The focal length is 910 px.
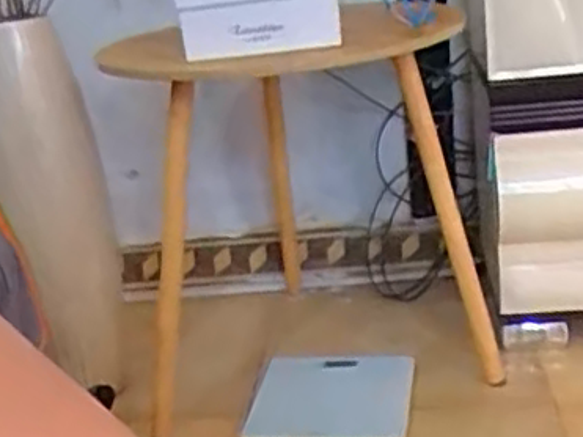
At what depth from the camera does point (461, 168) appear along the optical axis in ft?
5.673

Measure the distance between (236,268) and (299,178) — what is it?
23.8cm

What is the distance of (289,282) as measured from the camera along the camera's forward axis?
178.6 centimetres

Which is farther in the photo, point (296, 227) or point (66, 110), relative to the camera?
point (296, 227)

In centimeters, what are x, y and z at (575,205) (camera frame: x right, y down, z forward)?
(44.8, -2.1, 142.9)

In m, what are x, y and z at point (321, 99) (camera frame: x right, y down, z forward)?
(0.059, -0.233, 1.789)

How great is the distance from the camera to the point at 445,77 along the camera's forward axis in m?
1.696

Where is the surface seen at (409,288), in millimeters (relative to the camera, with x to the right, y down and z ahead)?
(235, 140, 1820)

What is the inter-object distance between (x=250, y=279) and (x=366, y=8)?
670mm

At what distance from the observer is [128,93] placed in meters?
1.729

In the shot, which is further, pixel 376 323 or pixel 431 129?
pixel 376 323

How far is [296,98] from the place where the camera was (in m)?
1.827

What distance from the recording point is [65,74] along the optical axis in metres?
1.370

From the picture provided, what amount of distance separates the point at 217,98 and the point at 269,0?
0.550 m

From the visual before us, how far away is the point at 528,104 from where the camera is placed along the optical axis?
1383 mm

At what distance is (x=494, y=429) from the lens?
4.835 feet

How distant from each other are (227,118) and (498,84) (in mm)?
549

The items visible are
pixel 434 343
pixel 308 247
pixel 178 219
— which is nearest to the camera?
pixel 178 219

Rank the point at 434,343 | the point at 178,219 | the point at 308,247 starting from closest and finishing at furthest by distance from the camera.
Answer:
the point at 178,219, the point at 434,343, the point at 308,247

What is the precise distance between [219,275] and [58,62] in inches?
24.13

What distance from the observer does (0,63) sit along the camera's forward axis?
4.366 ft

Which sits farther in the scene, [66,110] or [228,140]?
[228,140]

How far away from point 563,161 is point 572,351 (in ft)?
1.028
